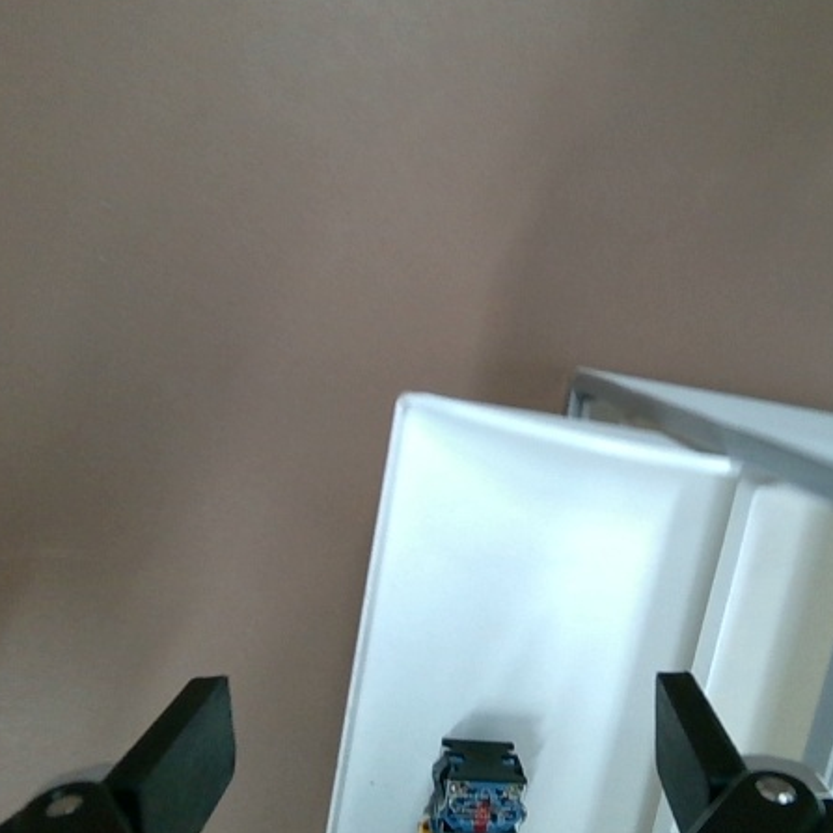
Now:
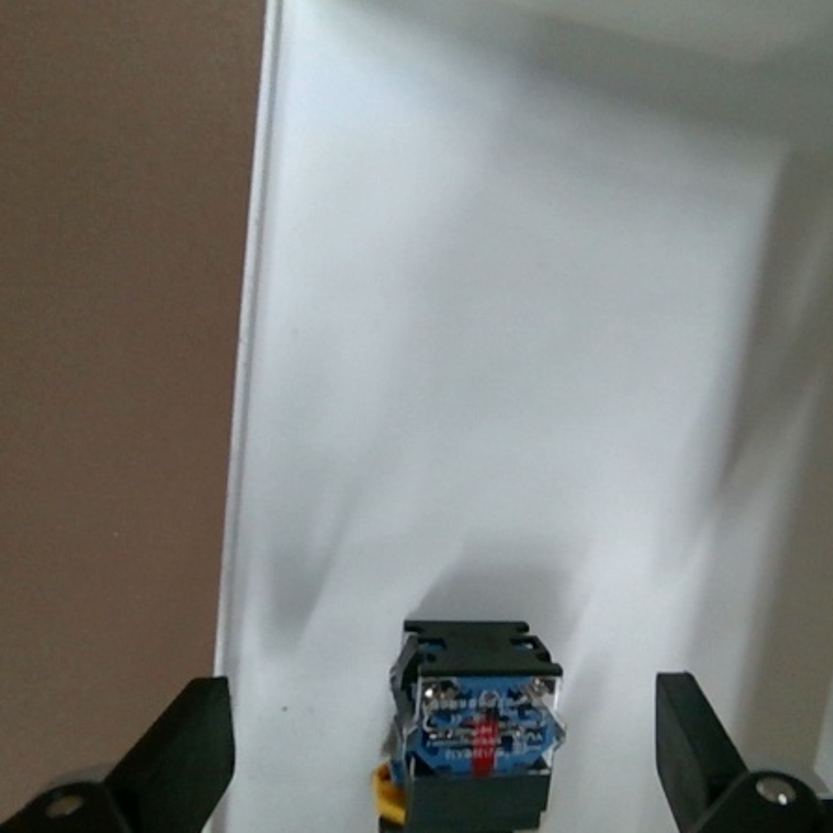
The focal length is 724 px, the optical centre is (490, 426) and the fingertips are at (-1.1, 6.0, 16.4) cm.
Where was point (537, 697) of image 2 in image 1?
[512, 794]
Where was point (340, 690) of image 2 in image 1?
[404, 775]
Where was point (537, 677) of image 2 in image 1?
[513, 783]
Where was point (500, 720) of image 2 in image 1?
[490, 805]
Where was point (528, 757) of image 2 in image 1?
[505, 826]
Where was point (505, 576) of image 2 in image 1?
[503, 717]
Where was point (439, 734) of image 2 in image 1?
[457, 810]
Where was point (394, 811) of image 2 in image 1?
out of view
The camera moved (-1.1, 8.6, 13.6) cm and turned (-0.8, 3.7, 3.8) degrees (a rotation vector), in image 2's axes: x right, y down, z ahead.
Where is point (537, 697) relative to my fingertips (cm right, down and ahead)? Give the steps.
In image 1: (512, 794)
Lens distortion: small
Corrected for the turn = (512, 794) rotated by (0.8, -3.7, -3.8) degrees = (489, 780)
Parallax in y = 780 − 697 = 83 px
Pixels from centre = 780 − 426 = 354 px
Depth = (focal length × move down − pixels from centre × move ahead) / parallax = (724 × 8.6 − 354 × 13.6) / 83 = (6226.4 − 4814.4) / 83 = 1412 / 83 = 17.0 cm
Right of the camera = (x − centre x) × depth / focal length = (537 − 490) × 17.0 / 724 = 1.1 cm
Down from the camera = (y − centre y) × depth / focal length = (697 − 426) × 17.0 / 724 = 6.4 cm
From the fingertips = (right, down, depth) − fingertips = (1.1, 6.4, 17.0) − (-1.1, 6.0, 16.4) = (2.2, 0.4, 0.6) cm
Between the fingers? maybe
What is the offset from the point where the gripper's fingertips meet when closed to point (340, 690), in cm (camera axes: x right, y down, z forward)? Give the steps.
In image 1: (404, 775)
Lens distortion: small
Corrected for the turn = (404, 775) rotated by (0.8, -3.7, -3.8) degrees = (380, 772)
Parallax in y = 772 − 690 = 82 px
Pixels from centre = 772 − 426 = 346 px
Depth = (focal length × move down − pixels from centre × move ahead) / parallax = (724 × 8.6 − 346 × 13.6) / 82 = (6226.4 − 4705.6) / 82 = 1520.8 / 82 = 18.5 cm
Right of the camera = (x − centre x) × depth / focal length = (340 − 490) × 18.5 / 724 = -3.8 cm
Down from the camera = (y − centre y) × depth / focal length = (690 − 426) × 18.5 / 724 = 6.7 cm
From the fingertips = (right, down, depth) − fingertips = (-3.8, 6.7, 18.5) − (-1.1, 6.0, 16.4) = (-2.7, 0.7, 2.1) cm
Between the fingers? no
